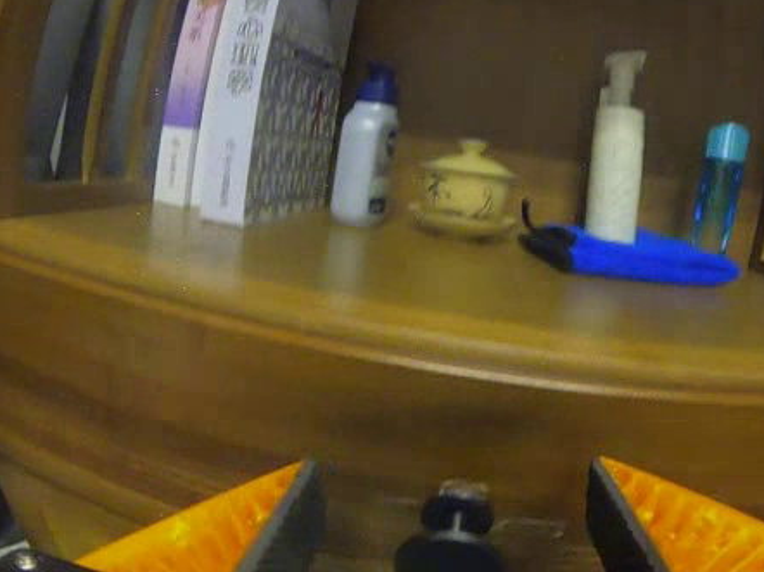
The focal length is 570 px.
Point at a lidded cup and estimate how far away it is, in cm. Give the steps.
Position in the image: (465, 187)
Edge pixels: (416, 187), (511, 191)
Span in pixels = sqrt((511 - 416)^2 + (191 - 187)^2) = 95 px
True span: about 7.2 cm
Distance = focal length * true span / span in pixels = 570 * 7.2 / 95 = 43.2 cm
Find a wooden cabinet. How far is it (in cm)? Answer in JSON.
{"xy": [474, 351], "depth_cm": 19.5}
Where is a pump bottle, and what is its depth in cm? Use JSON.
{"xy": [614, 152], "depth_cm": 43.8}
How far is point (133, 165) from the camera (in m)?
0.359
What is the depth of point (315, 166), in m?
0.456
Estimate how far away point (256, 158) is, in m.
0.344
